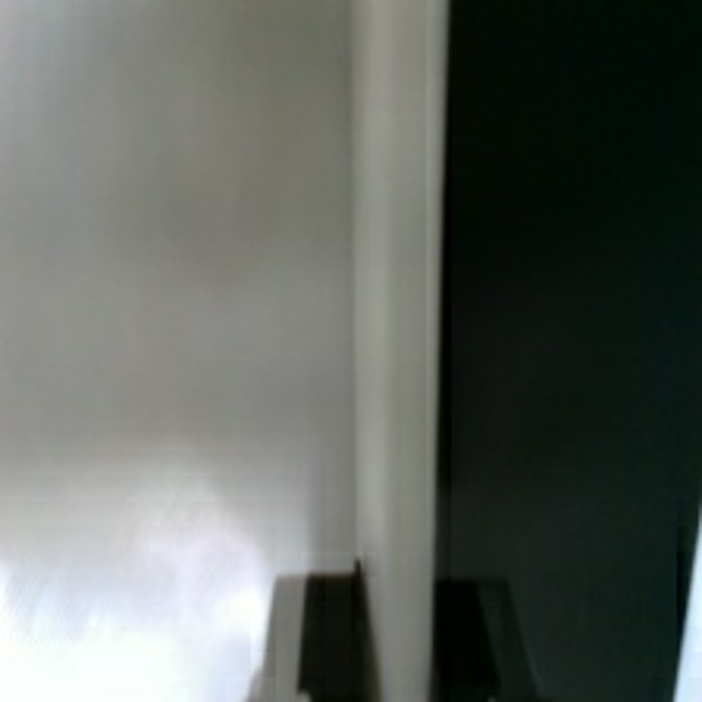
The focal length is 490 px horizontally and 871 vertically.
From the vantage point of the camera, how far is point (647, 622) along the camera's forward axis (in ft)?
0.381

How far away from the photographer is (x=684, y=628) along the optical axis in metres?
0.118

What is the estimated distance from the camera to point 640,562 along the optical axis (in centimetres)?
11.3

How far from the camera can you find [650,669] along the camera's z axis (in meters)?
0.119

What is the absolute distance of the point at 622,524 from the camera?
111 mm

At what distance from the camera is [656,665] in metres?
0.119

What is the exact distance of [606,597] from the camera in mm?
114
